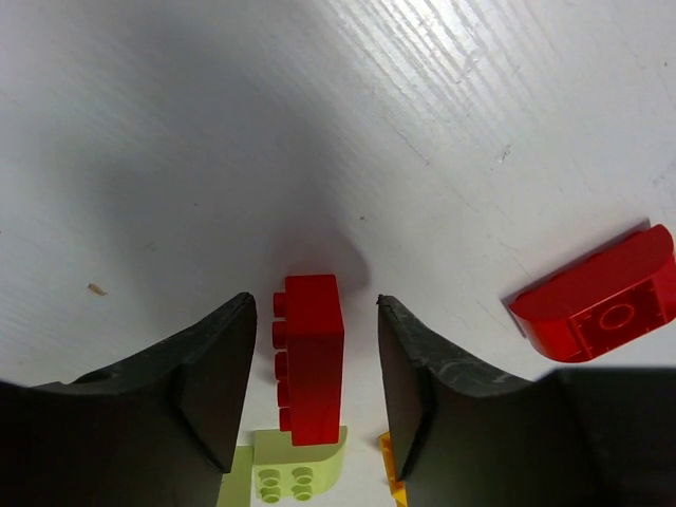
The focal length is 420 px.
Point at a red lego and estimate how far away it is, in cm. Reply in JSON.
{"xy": [616, 296], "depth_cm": 14.9}
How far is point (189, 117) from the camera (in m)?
0.12
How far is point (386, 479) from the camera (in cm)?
25.0
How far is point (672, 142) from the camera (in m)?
0.14
